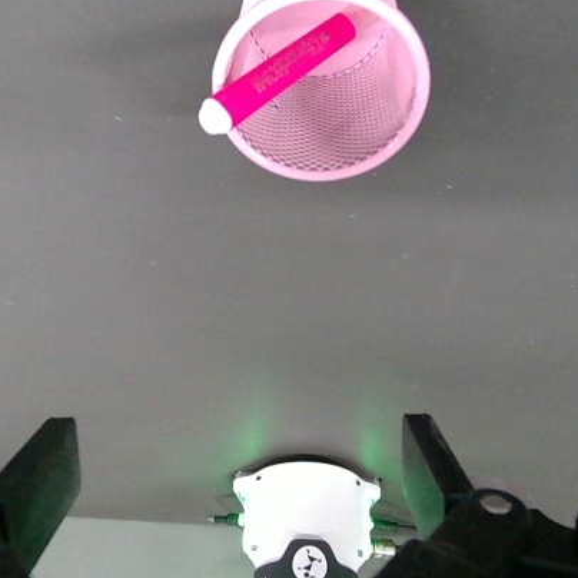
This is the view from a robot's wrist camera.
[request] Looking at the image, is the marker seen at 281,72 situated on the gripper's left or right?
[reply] Right
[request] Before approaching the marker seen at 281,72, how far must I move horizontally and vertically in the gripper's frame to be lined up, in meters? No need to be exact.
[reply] 0.01 meters to the right; 0.13 meters up
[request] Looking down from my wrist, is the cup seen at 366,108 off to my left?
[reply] No
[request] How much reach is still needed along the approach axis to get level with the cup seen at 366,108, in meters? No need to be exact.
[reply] 0.13 meters
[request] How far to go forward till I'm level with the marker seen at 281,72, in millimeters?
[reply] 85 millimeters
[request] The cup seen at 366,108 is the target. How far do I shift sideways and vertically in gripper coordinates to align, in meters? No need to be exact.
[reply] 0.06 meters to the right; 0.12 meters up
